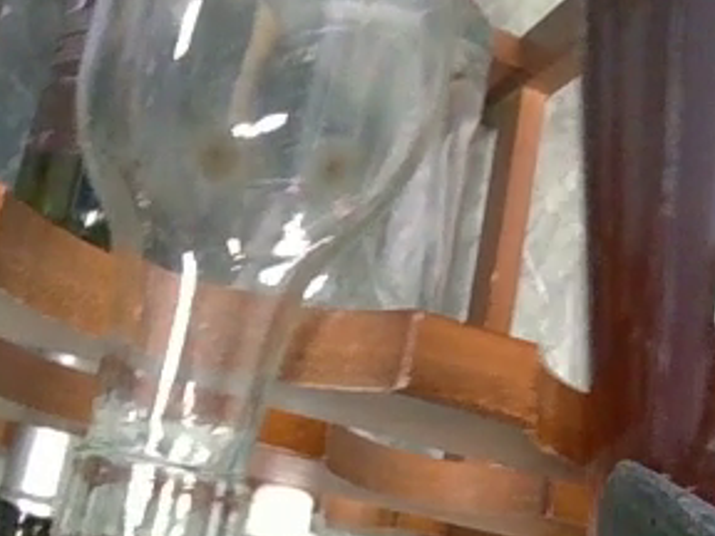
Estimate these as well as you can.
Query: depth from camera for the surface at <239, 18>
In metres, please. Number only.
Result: 0.168
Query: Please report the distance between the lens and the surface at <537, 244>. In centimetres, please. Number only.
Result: 51.0
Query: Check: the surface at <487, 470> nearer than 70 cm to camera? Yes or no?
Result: Yes.
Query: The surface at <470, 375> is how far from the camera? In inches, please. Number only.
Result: 7.3
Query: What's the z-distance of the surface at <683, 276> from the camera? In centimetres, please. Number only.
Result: 19.4
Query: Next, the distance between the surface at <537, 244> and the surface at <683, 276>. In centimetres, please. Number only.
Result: 31.8
